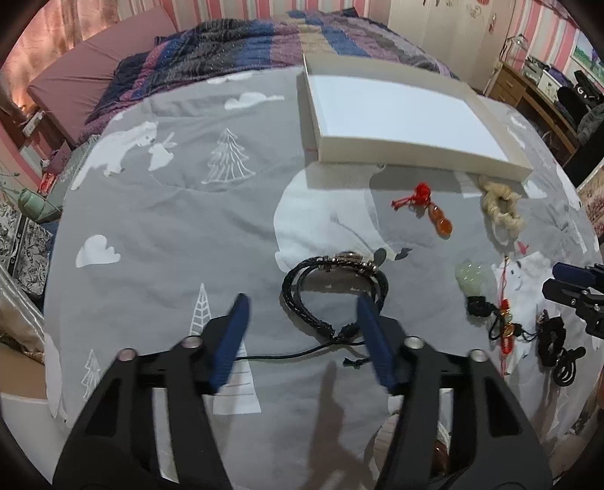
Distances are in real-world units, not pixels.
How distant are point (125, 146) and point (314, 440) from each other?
393 mm

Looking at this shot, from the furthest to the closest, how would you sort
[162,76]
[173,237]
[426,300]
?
[162,76], [173,237], [426,300]

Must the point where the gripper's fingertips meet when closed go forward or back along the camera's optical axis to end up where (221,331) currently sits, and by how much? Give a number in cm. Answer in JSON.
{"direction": "back", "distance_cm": 5.0}

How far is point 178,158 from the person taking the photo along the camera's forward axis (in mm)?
222

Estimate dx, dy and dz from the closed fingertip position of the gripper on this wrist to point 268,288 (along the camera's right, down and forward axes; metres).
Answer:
(-0.023, -0.001, 0.033)

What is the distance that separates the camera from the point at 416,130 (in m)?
0.250

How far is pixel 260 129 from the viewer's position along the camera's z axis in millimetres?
239

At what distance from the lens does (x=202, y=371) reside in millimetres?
62

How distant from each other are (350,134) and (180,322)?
0.809 feet

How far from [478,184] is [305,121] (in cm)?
22.3

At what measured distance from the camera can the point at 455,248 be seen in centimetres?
17.9

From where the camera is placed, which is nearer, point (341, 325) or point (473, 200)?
point (341, 325)

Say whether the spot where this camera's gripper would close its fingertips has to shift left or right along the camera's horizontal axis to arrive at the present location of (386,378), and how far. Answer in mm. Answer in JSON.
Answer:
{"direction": "right", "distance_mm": 28}

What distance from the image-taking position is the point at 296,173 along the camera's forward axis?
210mm

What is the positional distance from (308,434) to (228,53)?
4.636ft

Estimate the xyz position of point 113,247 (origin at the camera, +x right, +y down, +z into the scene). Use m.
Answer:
(-0.183, 0.007, 0.172)

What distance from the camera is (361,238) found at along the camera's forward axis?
0.598ft

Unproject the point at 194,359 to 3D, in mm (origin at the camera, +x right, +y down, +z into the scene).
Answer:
(-36, 40, 65)

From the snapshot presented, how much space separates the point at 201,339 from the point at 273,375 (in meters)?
0.085

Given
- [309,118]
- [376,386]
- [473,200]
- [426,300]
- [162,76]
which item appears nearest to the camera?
[376,386]

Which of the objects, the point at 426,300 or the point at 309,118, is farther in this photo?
the point at 309,118

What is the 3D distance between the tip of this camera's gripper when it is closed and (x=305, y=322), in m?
0.030

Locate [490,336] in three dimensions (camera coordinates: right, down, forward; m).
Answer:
(0.165, 0.084, 0.142)

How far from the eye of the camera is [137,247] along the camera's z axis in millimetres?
174

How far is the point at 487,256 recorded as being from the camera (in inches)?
6.90

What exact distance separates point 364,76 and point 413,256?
31.6 centimetres

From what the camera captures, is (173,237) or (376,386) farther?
(173,237)
